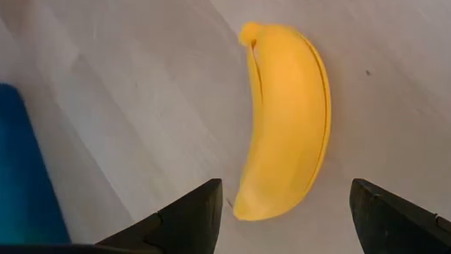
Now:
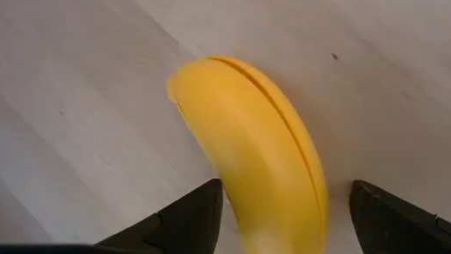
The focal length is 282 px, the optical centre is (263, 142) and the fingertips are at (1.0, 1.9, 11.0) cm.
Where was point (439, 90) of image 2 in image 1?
[449, 113]
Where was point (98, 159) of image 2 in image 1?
[161, 129]
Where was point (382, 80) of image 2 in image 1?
[404, 97]
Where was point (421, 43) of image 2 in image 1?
[440, 73]
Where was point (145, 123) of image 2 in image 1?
[203, 104]
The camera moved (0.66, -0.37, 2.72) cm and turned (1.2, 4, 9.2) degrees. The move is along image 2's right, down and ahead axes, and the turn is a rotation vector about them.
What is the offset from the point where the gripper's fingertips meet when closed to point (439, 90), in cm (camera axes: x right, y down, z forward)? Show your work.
In image 1: (449, 113)
Lens distortion: small
With the camera's turn undone = (449, 113) rotated by (-1.2, -4, -9.2) degrees = (415, 93)
Parallax in x = 415 - 439 = -24 px
Pixels from centre = 415 - 263 = 152 px
Depth = (focal length * move right - pixels from centre * move ahead) / parallax = (282 * 0.66 - 152 * 2.72) / (-24) = (186.12 - 413.44) / (-24) = -227.32 / (-24) = 9.5 cm
Right of the camera = (x - centre x) * depth / focal length = (439 - 263) * 9.5 / 282 = 5.9 cm
Down from the camera = (y - centre y) * depth / focal length = (90 - 142) * 9.5 / 282 = -1.8 cm
From the fingertips = (right, down, depth) - fingertips = (5.9, -1.8, 9.5) - (1.0, 1.9, 11.0) = (4.9, -3.7, -1.5) cm
Is that point where the fingertips would close? no
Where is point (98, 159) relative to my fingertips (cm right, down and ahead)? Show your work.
In image 1: (161, 129)
Lens distortion: small
With the camera's turn undone = (161, 129) rotated by (-1.2, -4, -9.2) degrees = (138, 153)
Parallax in x = 138 - 98 = 40 px
Pixels from centre = 138 - 263 = -125 px
Depth = (focal length * move right - pixels from centre * move ahead) / parallax = (282 * 0.66 - (-125) * 2.72) / 40 = (186.12 - (-340)) / 40 = 526.12 / 40 = 13.2 cm
Right of the camera = (x - centre x) * depth / focal length = (98 - 263) * 13.2 / 282 = -7.7 cm
Down from the camera = (y - centre y) * depth / focal length = (159 - 142) * 13.2 / 282 = 0.8 cm
From the fingertips = (right, down, depth) - fingertips = (-7.7, 0.8, 13.2) - (1.0, 1.9, 11.0) = (-8.7, -1.1, 2.2) cm
Is that point where the fingertips would close? no
